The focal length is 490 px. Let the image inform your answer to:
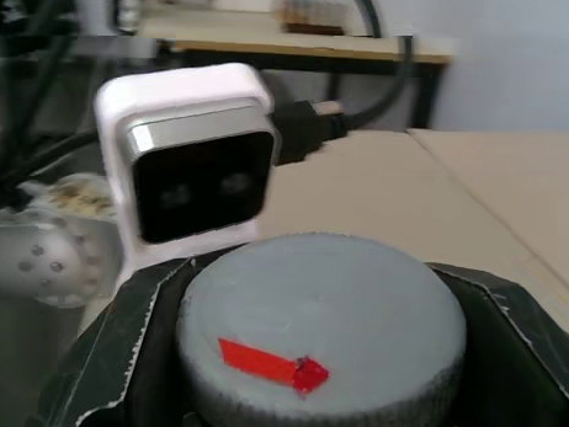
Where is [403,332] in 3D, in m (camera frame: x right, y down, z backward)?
(0.017, 0.018, -0.071)

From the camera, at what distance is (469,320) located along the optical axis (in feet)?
0.247

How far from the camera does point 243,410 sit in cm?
6.1

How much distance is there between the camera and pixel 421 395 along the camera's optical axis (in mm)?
64

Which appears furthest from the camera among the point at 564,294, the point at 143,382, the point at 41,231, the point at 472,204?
the point at 472,204

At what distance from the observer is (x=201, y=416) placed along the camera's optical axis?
0.220 ft

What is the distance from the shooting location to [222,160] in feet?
0.432

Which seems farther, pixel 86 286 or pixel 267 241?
pixel 86 286

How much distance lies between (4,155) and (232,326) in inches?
7.86

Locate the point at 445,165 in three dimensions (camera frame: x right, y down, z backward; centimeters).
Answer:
(20.1, -6.0, -61.7)

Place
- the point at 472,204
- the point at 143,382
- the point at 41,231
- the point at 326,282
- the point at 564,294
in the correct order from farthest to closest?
the point at 472,204 > the point at 564,294 > the point at 41,231 > the point at 326,282 > the point at 143,382

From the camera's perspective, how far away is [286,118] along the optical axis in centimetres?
15.0

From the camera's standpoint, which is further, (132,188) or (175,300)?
(132,188)

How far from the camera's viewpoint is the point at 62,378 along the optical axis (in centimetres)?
5.9

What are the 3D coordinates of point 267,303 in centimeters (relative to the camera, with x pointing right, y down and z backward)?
(-0.3, 1.4, -7.5)

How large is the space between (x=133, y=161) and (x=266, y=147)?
3.6 cm

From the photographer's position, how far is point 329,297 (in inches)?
3.02

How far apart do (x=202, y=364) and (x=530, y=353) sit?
4.3 cm

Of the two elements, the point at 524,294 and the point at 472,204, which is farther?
the point at 472,204

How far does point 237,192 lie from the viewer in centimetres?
14.4

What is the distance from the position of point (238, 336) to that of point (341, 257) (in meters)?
0.026

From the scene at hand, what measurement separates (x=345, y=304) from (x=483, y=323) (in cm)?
2.0
